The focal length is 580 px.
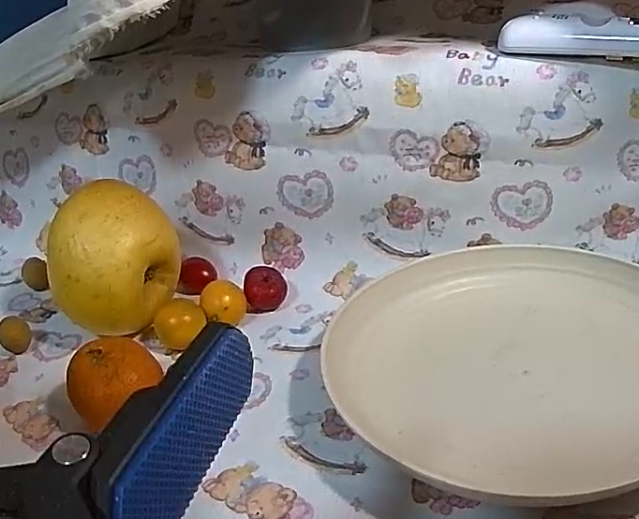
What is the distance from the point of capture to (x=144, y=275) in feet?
1.06

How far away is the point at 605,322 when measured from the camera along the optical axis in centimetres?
28.1

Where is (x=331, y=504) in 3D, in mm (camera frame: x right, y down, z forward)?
(-1, 99, 220)

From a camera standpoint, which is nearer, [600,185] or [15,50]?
[600,185]

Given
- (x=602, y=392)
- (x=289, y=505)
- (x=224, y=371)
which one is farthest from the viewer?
(x=602, y=392)

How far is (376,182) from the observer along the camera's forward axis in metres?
0.34

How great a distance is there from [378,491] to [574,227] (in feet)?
0.65

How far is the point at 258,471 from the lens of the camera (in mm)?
240

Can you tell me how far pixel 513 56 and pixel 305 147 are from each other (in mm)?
135

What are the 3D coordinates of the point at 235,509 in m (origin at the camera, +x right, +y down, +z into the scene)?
(-0.040, 0.102, 0.222)

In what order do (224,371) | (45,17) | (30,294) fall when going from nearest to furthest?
(224,371), (45,17), (30,294)

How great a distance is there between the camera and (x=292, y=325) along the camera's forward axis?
13.44 inches

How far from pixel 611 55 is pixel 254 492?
0.914ft

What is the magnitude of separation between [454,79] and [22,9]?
0.958ft

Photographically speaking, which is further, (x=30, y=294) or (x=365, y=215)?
(x=30, y=294)

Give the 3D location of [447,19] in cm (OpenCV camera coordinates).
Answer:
(8.7, -17.2, 38.0)

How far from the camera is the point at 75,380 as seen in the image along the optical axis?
0.26 metres

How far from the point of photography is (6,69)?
0.35 meters

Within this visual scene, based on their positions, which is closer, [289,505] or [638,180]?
[289,505]

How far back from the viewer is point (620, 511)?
0.19 meters

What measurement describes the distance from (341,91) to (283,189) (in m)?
0.07

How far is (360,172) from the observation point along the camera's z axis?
34.1cm

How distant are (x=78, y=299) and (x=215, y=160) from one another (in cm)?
12.9
